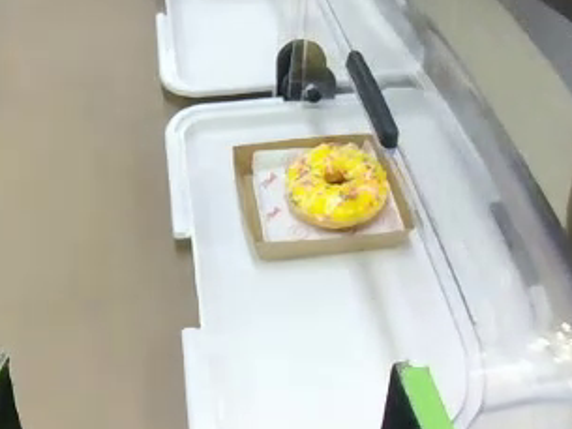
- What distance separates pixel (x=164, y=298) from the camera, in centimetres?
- The estimated depth of pixel (x=164, y=298) from the camera is 56.5 cm.
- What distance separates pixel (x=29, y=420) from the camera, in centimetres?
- The estimated depth of pixel (x=29, y=420) from the camera is 47.7 cm.
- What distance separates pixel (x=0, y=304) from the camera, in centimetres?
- The estimated depth of pixel (x=0, y=304) from the camera is 55.1 cm.
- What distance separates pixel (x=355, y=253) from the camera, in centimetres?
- The estimated depth of pixel (x=355, y=253) from the camera is 60.0 cm.
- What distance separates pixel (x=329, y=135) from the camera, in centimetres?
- The estimated depth of pixel (x=329, y=135) from the camera is 68.6 cm.
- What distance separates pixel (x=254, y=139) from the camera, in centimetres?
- The estimated depth of pixel (x=254, y=139) from the camera is 69.2 cm.
